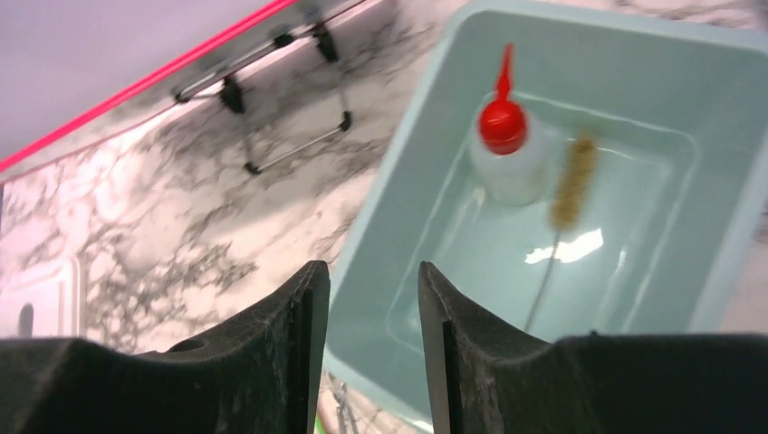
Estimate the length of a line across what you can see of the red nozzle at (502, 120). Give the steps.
Real size ≈ 6.5 cm
Edges: (502, 61), (502, 155)
Apparent size = 155 - 61 = 94 px
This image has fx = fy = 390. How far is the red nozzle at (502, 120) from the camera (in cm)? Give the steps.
Depth = focal length · real size / apparent size = 390 · 6.5 / 94 = 27.0 cm
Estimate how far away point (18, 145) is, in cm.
72.8
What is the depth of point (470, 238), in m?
0.391
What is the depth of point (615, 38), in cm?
24.8
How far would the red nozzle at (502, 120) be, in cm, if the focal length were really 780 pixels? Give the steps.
Depth = focal length · real size / apparent size = 780 · 6.5 / 94 = 53.9 cm
